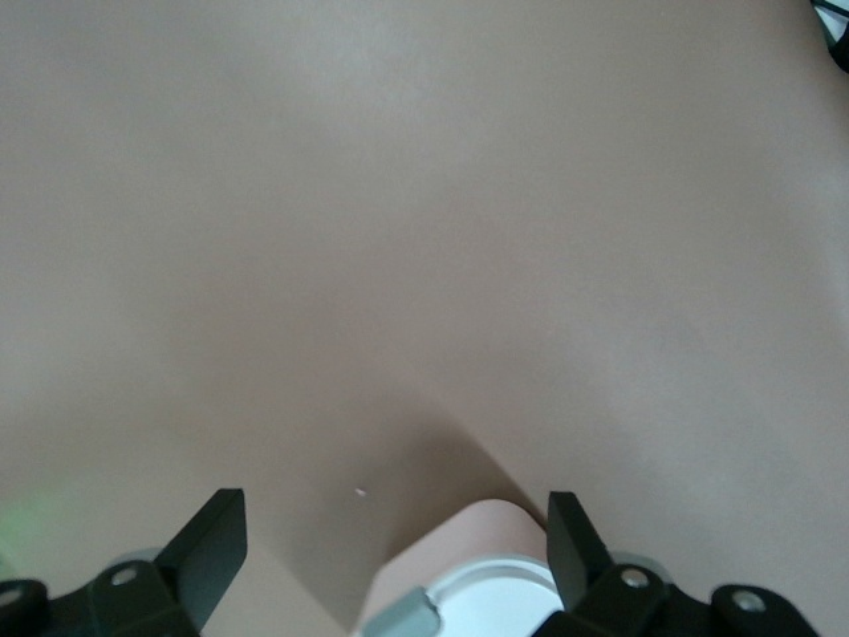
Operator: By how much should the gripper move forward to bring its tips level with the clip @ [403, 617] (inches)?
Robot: 8.0in
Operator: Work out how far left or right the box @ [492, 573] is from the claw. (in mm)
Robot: 57mm to the right
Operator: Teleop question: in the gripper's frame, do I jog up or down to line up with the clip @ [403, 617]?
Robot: down
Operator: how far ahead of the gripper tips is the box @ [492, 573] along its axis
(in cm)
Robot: 19.9cm
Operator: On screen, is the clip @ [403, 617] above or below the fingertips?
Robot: below
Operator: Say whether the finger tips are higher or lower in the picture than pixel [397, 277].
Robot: lower
